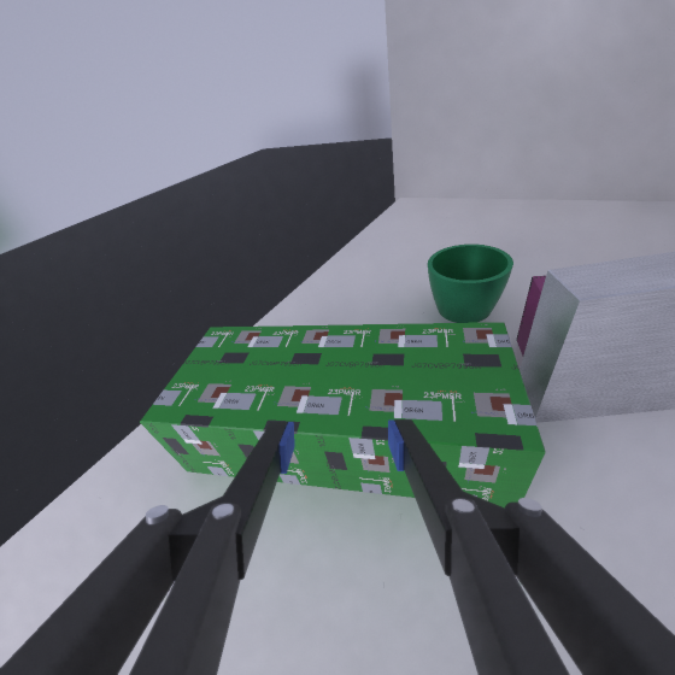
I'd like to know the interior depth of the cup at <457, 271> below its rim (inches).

1.9 inches

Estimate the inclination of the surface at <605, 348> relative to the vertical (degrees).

0°

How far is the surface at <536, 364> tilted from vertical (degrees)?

0°

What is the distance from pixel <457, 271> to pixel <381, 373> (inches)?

8.1 inches

